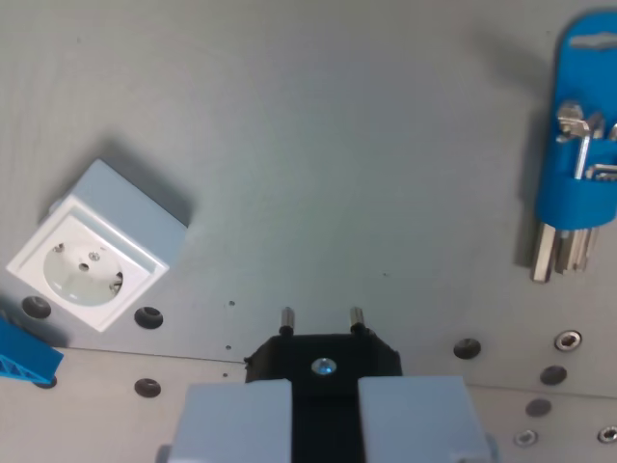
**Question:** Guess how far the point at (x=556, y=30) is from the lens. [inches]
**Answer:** 11.7

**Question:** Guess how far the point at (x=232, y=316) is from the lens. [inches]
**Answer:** 14.9

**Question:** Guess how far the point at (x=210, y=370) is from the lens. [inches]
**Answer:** 15.7

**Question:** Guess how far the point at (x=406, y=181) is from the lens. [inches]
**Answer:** 13.1

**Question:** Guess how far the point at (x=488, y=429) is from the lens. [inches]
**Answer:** 16.6

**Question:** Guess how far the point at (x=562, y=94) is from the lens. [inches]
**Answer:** 12.0

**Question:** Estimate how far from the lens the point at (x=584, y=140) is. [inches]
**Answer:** 11.7

